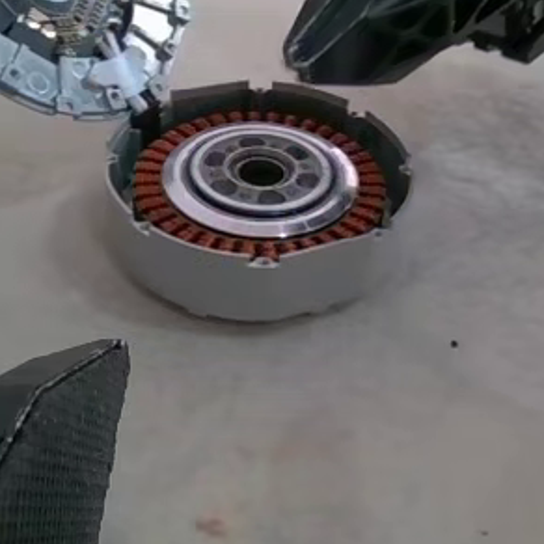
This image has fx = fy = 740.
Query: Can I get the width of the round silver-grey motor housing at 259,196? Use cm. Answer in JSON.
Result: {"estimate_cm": 8.7}
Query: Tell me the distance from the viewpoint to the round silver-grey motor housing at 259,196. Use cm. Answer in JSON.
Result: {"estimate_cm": 21.6}
